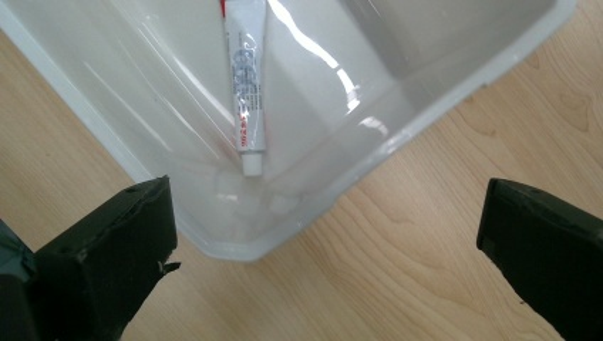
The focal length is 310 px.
Ranking the surface at column 519, row 23 and the surface at column 433, row 130 by distance from the camera, which comes out farther? Answer in JSON.
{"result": "surface at column 433, row 130"}
From the camera, how far is the surface at column 334, row 49 in mm? Answer in JSON.
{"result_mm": 234}
In this picture, how far from the camera is the surface at column 285, row 57 in mm? Answer in JSON.
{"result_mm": 233}
Find the distance between the surface at column 573, row 98 and the camera. (Unit: mm) Answer in JSON.
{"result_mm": 247}
distance from the surface at column 433, row 130 to the surface at column 356, row 321 in mm? Answer in JSON.
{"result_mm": 173}
So how far away from us is the surface at column 356, row 321 in this picture in mm? Answer in JSON.
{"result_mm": 263}
Give an estimate of the distance between the surface at column 573, row 98 and the surface at column 380, row 280. (Unit: mm) Answer in JSON.
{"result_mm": 215}
